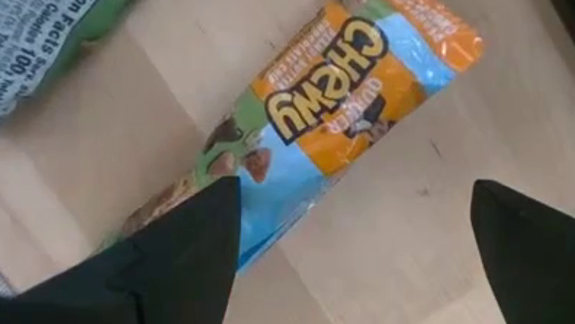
[INFO] the white-backed bar at (19, 5) lateral side relative to the gripper: Left
[INFO] tool-frame up/down offset to the white-backed bar at (19, 5): 44 mm up
[INFO] the orange bar at (346, 98) alignment move from the tool axis: 3 mm left; 24 mm up
